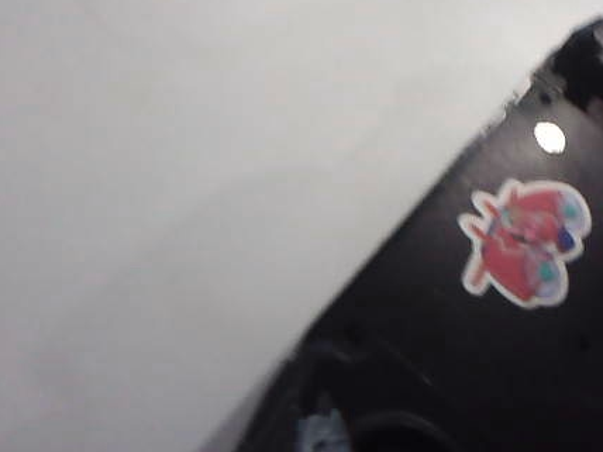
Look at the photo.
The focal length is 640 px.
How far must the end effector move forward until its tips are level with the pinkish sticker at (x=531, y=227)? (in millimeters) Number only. 81
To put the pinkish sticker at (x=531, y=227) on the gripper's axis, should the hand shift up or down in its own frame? down
